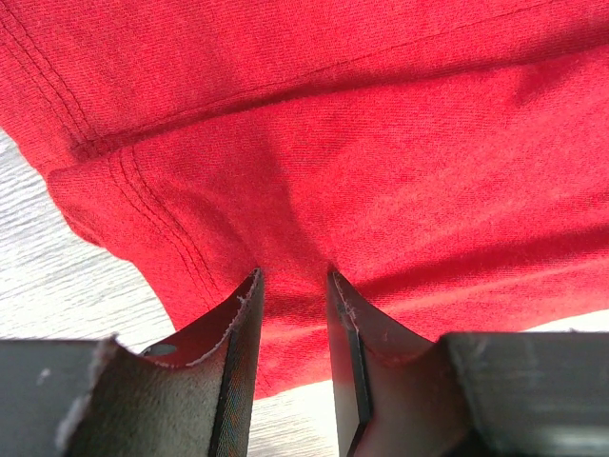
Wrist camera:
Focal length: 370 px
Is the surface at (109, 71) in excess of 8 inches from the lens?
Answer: no
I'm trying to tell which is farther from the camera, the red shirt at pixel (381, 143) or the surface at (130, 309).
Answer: surface at (130, 309)
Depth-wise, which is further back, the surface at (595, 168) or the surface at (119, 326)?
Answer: surface at (119, 326)
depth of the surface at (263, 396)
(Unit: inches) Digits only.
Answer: 7
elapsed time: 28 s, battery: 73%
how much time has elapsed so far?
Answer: 28 seconds
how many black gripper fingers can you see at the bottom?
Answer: there are two black gripper fingers.
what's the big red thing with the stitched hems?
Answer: looks like a red shirt
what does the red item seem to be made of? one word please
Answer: fabric
